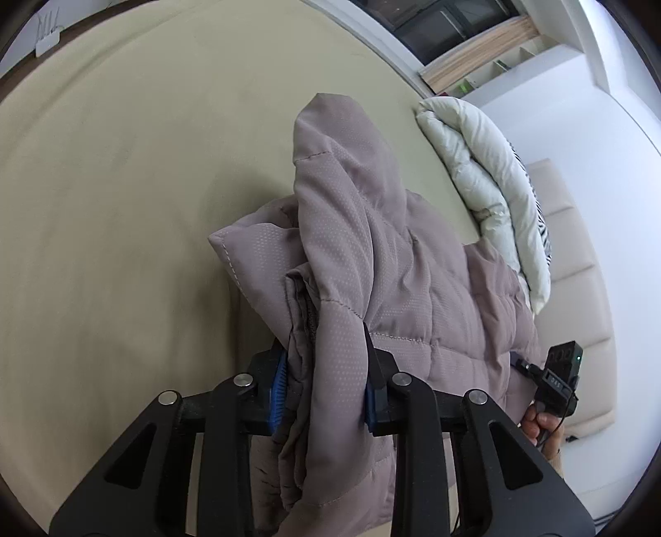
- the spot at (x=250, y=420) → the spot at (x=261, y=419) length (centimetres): 0.3
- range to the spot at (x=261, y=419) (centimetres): 6.3
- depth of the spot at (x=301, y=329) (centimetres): 9.7
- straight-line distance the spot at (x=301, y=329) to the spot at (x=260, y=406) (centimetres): 3.7
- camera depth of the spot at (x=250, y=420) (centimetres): 6.3
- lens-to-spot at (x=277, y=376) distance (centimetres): 8.2
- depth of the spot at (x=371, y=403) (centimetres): 7.2
